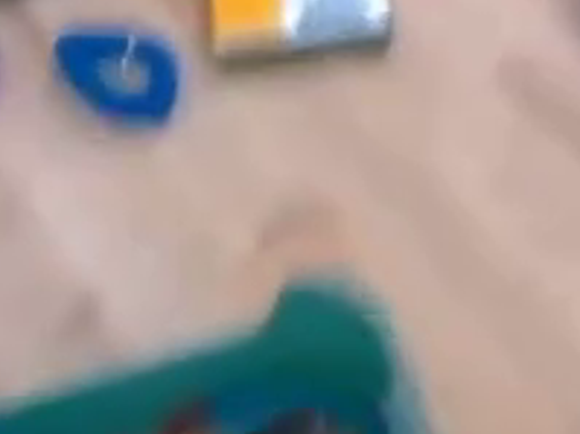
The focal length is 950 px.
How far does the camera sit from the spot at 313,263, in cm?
35.5 centimetres or so.

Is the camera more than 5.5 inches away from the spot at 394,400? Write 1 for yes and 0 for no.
1

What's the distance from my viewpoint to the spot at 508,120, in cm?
Roughly 37.7 centimetres from the viewpoint.

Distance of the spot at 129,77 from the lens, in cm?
Looks like 41.1 centimetres.

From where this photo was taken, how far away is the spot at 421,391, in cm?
Roughly 31.9 centimetres from the viewpoint.

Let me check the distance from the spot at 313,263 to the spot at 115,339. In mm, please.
My estimate is 76 millimetres.

